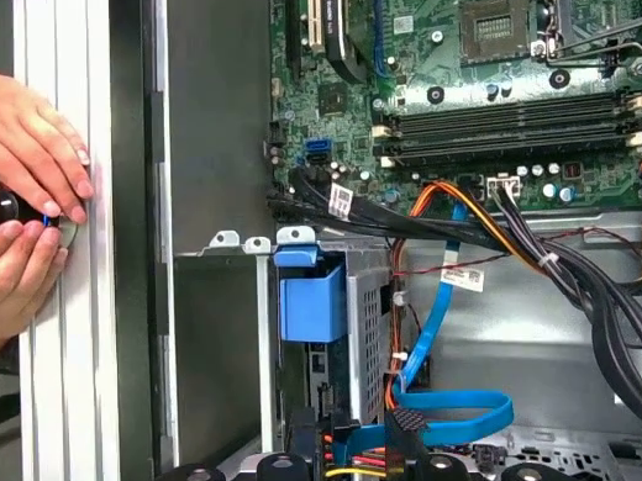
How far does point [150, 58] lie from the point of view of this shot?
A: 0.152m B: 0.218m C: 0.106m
B: 0.218m
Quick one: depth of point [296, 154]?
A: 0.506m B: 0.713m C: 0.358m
C: 0.358m
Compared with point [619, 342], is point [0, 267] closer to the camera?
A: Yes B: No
B: No
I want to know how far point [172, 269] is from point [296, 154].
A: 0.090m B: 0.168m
B: 0.168m
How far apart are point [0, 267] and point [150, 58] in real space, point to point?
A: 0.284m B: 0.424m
A: 0.284m
